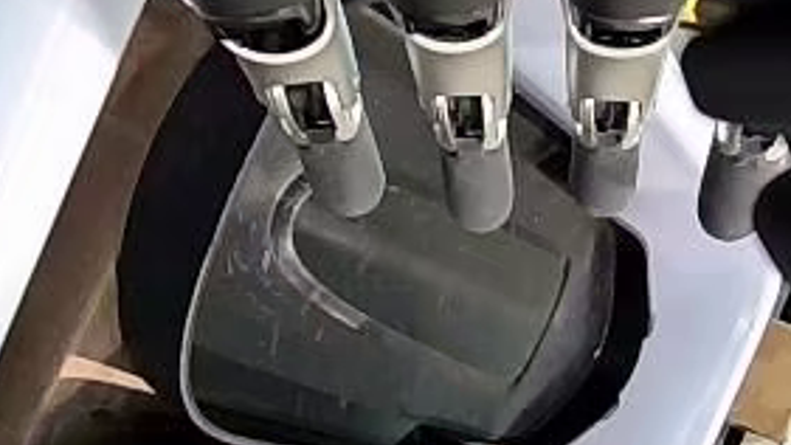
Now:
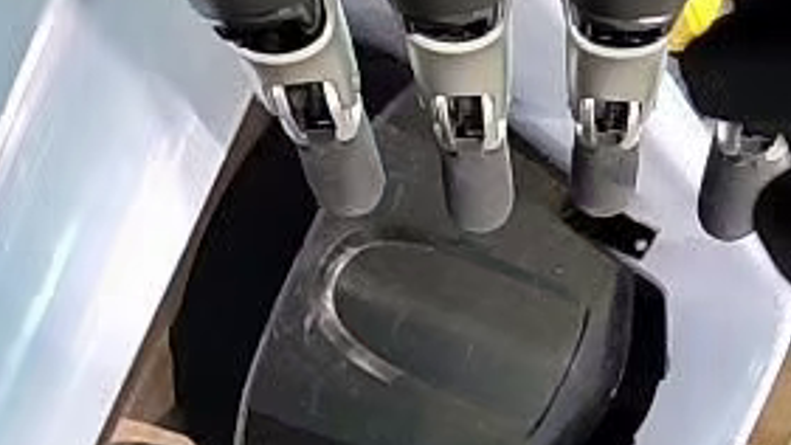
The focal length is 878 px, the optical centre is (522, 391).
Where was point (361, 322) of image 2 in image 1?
[323, 264]
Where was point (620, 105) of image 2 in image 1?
on the gripper
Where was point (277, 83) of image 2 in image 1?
on the gripper
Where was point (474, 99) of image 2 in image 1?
on the gripper
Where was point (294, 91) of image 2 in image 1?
on the gripper
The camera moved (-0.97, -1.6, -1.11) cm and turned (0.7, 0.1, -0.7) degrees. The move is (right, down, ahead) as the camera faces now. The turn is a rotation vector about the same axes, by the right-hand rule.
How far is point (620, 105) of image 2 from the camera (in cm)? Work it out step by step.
Same point in image 1: it moves with the camera, so can't triangulate
Depth ≈ 15.3 cm
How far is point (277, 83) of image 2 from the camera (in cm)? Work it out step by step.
Same point in image 1: it moves with the camera, so can't triangulate
Depth ≈ 13.1 cm
